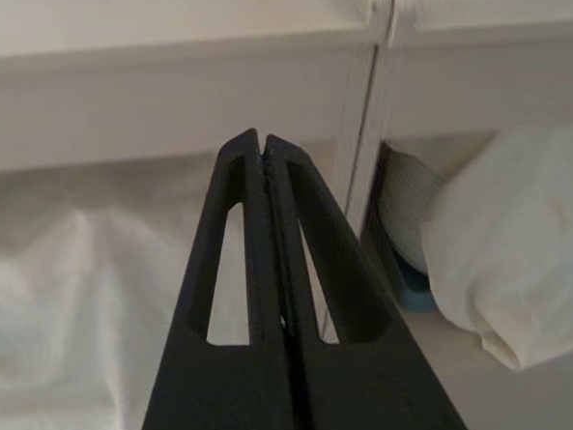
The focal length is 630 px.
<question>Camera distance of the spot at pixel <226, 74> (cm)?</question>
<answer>42.6 centimetres</answer>
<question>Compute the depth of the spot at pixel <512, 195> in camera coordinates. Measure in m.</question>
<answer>0.733 metres</answer>
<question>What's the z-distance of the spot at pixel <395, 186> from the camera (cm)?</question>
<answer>85.4 centimetres</answer>
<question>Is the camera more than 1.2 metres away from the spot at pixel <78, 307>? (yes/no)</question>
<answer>No</answer>
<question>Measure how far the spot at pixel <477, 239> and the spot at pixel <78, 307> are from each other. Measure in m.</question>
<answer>0.463 metres</answer>
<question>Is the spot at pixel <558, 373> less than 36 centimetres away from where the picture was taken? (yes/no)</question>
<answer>No</answer>
